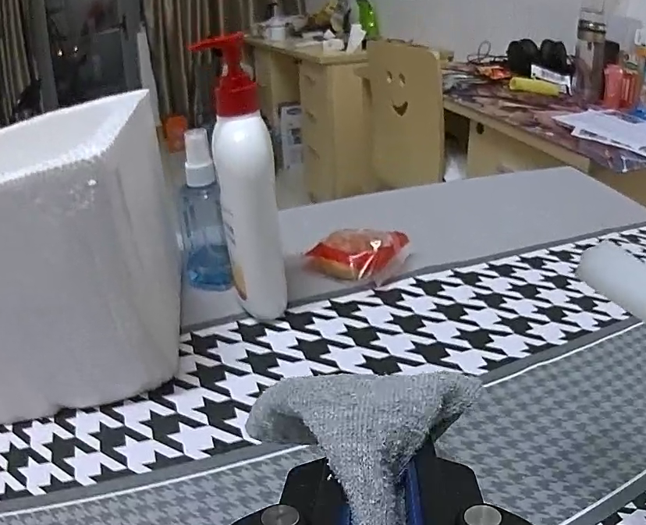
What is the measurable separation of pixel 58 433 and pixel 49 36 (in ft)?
12.66

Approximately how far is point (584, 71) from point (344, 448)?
4.152ft

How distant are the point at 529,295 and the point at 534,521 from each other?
203 mm

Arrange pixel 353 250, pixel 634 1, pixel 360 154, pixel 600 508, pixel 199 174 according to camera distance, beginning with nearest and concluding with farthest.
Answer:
1. pixel 600 508
2. pixel 199 174
3. pixel 353 250
4. pixel 634 1
5. pixel 360 154

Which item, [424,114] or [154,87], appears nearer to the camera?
[424,114]

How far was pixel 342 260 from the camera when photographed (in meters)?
0.38

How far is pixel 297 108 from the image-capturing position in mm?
2516

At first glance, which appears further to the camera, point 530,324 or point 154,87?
point 154,87

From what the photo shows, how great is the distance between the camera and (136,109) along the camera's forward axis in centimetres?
29.2

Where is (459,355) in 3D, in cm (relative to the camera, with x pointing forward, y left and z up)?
(30.7, -9.0, -6.2)

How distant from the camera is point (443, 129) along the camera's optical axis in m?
1.05

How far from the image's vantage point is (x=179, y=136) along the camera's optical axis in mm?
3157

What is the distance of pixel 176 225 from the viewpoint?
40.5cm

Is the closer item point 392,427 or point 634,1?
point 392,427

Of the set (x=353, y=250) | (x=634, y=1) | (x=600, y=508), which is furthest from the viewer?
(x=634, y=1)

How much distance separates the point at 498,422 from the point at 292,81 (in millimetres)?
2509

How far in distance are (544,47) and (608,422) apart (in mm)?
1240

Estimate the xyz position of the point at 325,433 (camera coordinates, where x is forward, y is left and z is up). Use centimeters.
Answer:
(9.2, 0.0, -3.4)

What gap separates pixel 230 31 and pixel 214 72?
0.54m

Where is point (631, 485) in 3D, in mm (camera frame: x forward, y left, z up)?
(201, -166, -121)

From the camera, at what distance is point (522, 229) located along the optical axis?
0.45m

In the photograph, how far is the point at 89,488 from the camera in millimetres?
229

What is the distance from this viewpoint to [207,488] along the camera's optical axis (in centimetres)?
23.1
